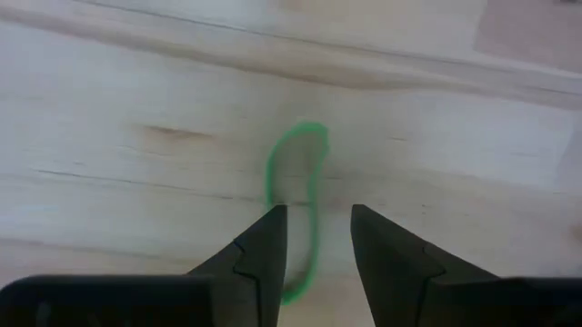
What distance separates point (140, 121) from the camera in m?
0.10

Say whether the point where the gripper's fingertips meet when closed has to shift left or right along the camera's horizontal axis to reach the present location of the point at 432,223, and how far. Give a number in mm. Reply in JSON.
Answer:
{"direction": "right", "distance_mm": 50}

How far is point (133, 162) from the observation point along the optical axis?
0.11 m

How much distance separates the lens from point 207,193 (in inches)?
4.53

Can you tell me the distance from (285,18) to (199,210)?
78mm

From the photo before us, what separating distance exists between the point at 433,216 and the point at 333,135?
5.7cm

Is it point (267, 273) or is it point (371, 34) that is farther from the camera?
point (371, 34)

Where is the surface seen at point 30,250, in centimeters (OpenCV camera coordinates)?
(-10.5, 3.4, 11.7)

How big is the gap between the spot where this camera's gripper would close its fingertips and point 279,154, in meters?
0.03

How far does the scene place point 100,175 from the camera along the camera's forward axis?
11.0 cm

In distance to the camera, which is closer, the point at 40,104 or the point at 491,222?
the point at 40,104

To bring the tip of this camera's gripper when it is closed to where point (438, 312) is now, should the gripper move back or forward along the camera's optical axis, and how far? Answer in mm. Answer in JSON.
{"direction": "back", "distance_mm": 55}

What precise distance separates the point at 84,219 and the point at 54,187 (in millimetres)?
16

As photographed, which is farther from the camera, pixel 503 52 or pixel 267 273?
pixel 503 52

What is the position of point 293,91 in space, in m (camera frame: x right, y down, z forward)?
(0.000, -0.027, 0.105)

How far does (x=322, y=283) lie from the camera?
0.432 feet

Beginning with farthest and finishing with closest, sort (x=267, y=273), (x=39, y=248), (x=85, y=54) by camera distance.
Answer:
(x=39, y=248)
(x=85, y=54)
(x=267, y=273)

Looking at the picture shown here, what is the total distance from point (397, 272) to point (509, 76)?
0.09 m

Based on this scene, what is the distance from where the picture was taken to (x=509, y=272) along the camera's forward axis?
5.39 inches

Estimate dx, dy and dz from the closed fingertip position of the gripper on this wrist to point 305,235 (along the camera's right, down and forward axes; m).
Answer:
(-0.005, 0.011, 0.014)

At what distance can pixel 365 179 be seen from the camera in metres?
0.12

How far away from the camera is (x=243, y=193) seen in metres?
0.12

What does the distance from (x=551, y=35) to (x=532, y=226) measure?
7.9cm

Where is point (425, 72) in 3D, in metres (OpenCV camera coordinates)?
(0.048, -0.034, 0.106)

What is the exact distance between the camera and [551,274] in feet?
0.46

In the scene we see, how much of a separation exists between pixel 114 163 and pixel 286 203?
2.62 inches

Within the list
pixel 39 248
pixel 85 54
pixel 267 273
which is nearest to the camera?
pixel 267 273
